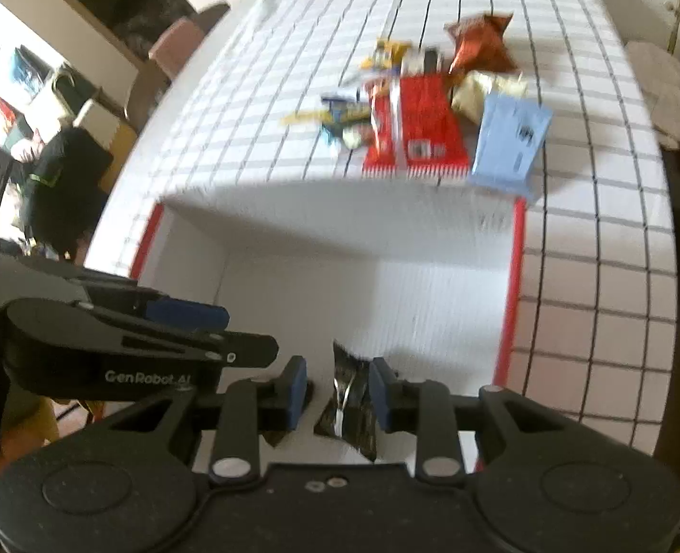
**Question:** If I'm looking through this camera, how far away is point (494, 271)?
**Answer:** Around 0.251 m

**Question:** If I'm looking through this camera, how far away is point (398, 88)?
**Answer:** Around 0.284 m

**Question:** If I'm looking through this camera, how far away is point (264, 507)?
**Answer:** Around 0.047 m

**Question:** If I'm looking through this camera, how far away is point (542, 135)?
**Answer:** Around 0.237 m

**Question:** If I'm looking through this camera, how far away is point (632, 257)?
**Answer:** Around 0.210 m

